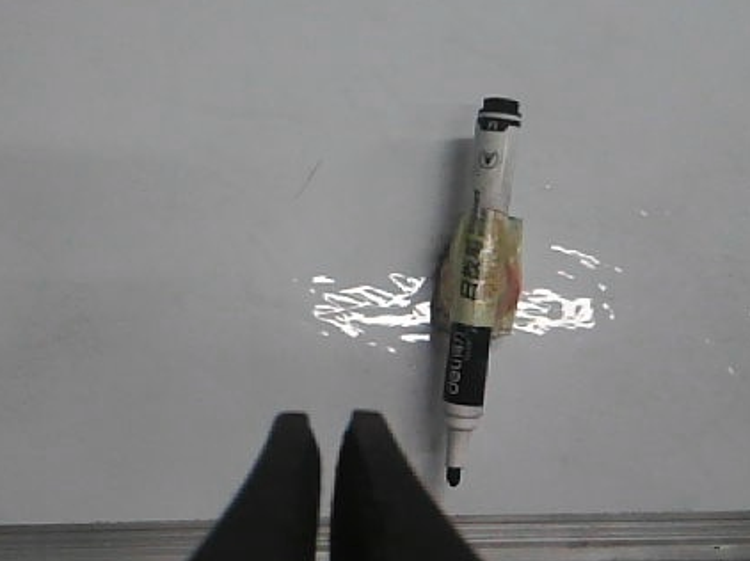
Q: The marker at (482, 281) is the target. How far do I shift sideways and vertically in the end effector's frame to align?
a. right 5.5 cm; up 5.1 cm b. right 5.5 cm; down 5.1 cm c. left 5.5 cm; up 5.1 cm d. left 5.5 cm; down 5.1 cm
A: b
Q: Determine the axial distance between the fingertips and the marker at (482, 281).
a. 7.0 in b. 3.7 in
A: a
